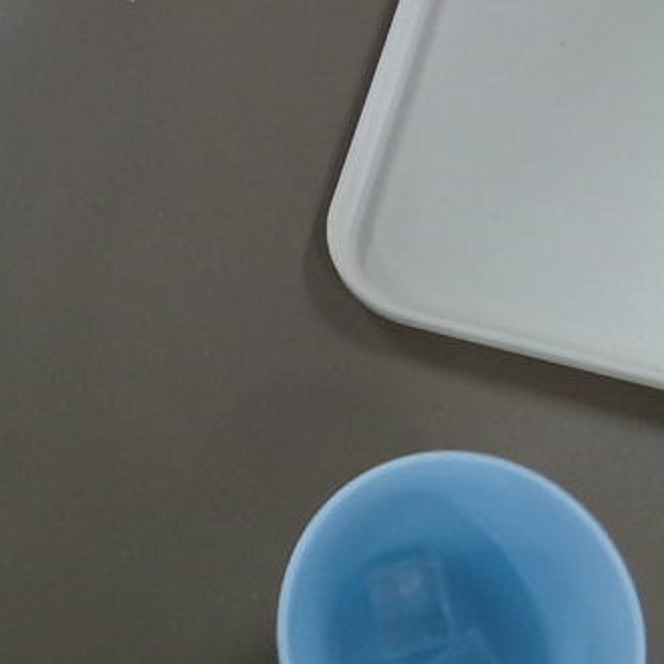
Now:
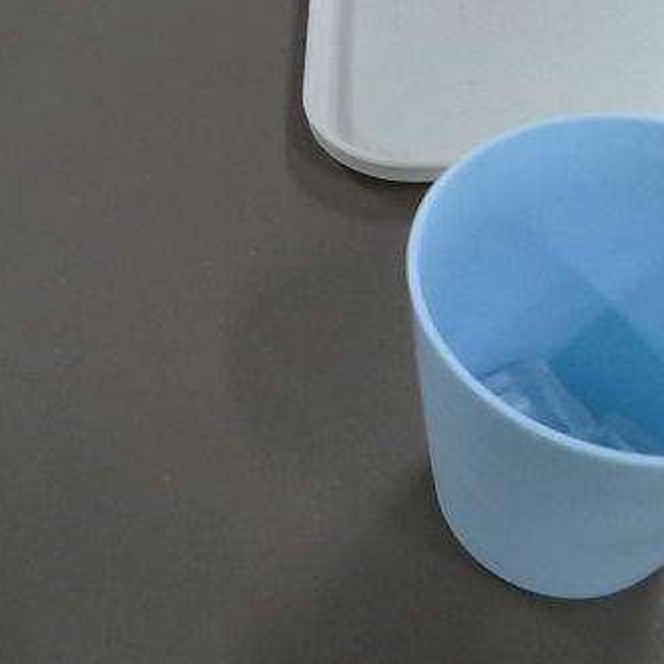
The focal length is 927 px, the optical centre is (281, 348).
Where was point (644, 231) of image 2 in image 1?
[525, 528]
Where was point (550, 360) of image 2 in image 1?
[447, 557]
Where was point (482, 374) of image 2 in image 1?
[389, 555]
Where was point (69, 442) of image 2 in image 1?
[56, 498]
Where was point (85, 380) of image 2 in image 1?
[81, 442]
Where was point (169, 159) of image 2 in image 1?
[202, 228]
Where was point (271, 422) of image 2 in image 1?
[219, 526]
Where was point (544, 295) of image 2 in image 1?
[445, 528]
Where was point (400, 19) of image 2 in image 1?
[457, 115]
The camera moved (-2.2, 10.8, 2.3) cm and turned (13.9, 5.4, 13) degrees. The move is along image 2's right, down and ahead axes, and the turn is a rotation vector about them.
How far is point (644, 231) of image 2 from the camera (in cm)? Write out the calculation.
Match in image 1: (525, 528)
Lens distortion: small
With the camera's turn undone = (525, 528) rotated by (-13.9, -5.4, -13) degrees = (510, 714)
Shift in y = 714 − 231 = 483 px
Pixels from centre = 714 − 348 = 366 px
Depth = (focal length × move down − pixels from centre × move ahead) ÷ shift = (927 × 10.8 − 366 × 2.3) ÷ 483 = (10011.6 − 841.8) ÷ 483 = 9169.8 ÷ 483 = 19.0 cm
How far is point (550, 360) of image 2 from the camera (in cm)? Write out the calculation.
Match in image 1: (447, 557)
Lens distortion: small
With the camera's turn undone = (447, 557) rotated by (-13.9, -5.4, -13) degrees = (441, 767)
Shift in y = 767 − 360 = 407 px
Pixels from centre = 767 − 348 = 419 px
Depth = (focal length × move down − pixels from centre × move ahead) ÷ shift = (927 × 10.8 − 419 × 2.3) ÷ 407 = (10011.6 − 963.7) ÷ 407 = 9047.9 ÷ 407 = 22.2 cm
